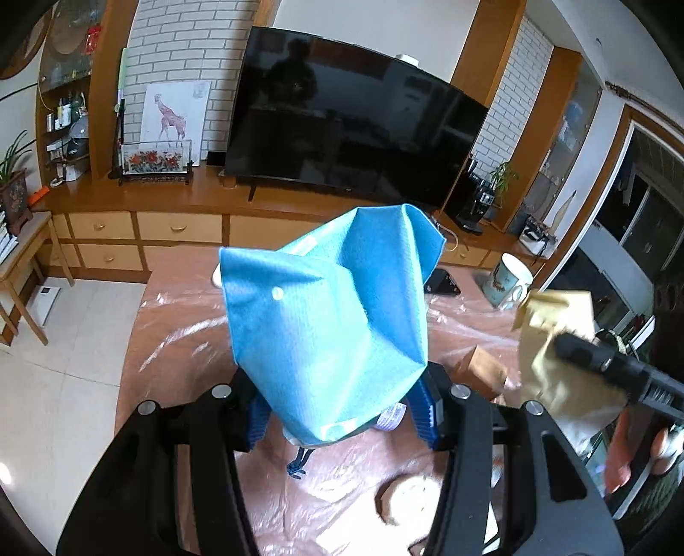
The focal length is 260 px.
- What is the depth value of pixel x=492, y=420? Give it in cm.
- about 6.2 centimeters
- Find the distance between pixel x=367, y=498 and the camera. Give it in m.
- about 0.175 meters
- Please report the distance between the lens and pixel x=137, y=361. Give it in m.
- about 0.202 meters
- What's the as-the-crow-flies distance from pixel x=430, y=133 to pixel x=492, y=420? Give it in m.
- about 1.380 meters
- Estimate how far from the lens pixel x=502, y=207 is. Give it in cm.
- about 182.4 centimeters
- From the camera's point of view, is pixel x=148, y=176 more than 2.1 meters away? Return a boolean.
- false
